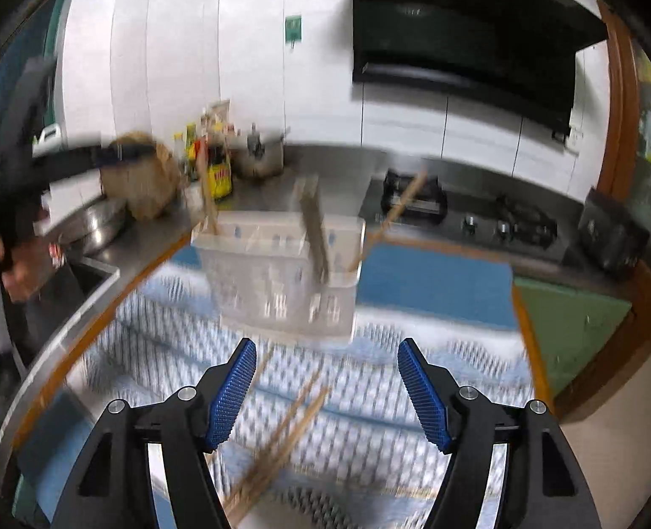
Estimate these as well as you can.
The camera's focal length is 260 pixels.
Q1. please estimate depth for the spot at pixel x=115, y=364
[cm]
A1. Estimated at 27.5 centimetres.

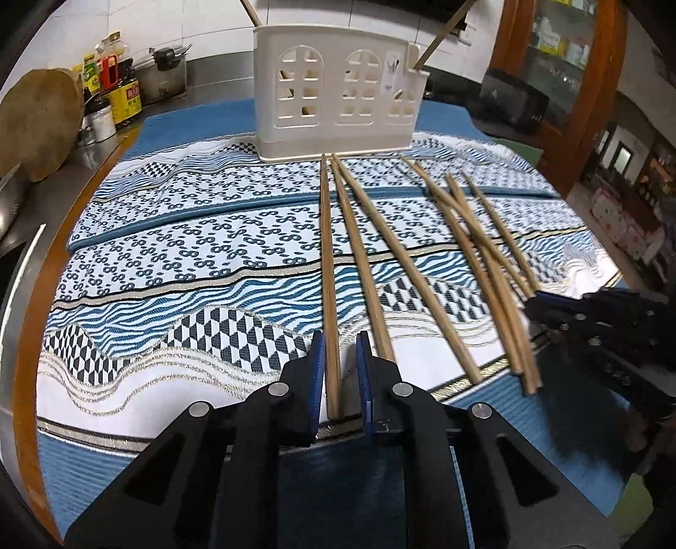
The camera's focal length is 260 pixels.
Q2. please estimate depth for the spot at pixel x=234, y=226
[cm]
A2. Estimated at 18.1 centimetres.

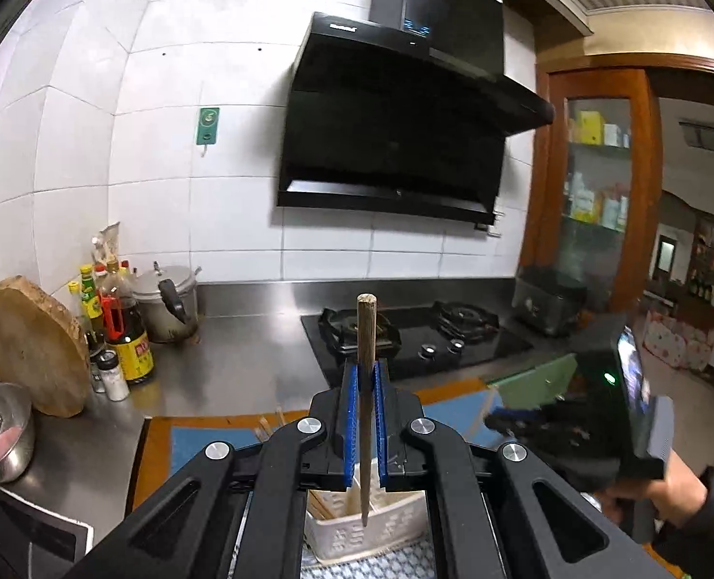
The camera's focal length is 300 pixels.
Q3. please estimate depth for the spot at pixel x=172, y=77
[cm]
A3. Estimated at 66.1 centimetres.

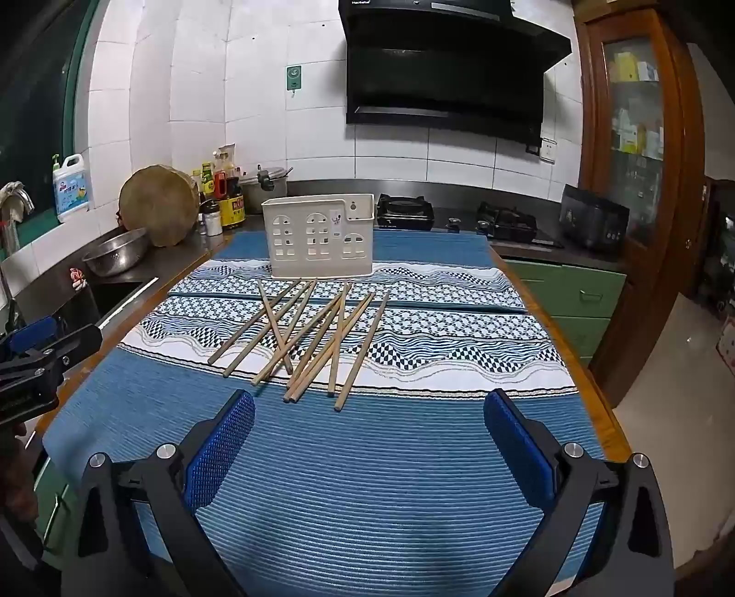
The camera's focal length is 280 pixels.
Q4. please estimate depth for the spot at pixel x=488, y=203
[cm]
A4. Estimated at 118.8 centimetres.

